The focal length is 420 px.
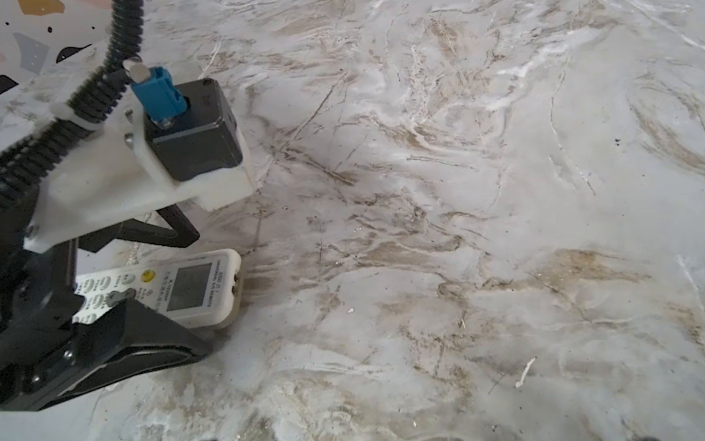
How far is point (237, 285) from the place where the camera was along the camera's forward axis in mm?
287

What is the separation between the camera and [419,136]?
1.121 ft

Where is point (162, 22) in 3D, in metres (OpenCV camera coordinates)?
(-0.228, -0.232, 0.577)

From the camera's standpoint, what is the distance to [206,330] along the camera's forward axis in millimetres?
292

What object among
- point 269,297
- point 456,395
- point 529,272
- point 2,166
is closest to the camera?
point 2,166

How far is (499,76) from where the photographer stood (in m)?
0.357

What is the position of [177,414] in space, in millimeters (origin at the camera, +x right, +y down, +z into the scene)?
(-97, 105, 265)

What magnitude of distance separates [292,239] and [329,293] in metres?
0.055

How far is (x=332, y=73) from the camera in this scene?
0.423 m

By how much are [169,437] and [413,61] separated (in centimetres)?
33.5

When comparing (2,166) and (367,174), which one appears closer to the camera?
(2,166)

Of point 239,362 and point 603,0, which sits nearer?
point 239,362

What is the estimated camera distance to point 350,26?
1.522 ft

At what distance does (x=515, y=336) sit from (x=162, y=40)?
0.516 meters

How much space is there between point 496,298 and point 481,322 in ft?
0.057

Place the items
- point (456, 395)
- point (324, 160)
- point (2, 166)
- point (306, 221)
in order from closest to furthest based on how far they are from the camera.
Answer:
point (2, 166)
point (456, 395)
point (306, 221)
point (324, 160)

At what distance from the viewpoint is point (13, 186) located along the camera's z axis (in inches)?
7.33

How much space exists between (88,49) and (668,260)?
0.653 meters

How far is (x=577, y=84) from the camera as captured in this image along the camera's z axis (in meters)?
0.327

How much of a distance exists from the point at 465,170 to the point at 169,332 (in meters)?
0.211

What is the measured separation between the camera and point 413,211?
0.982 feet

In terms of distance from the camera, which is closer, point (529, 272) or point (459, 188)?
point (529, 272)

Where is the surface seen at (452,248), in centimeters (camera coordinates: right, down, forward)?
(6.8, 1.8, 27.3)
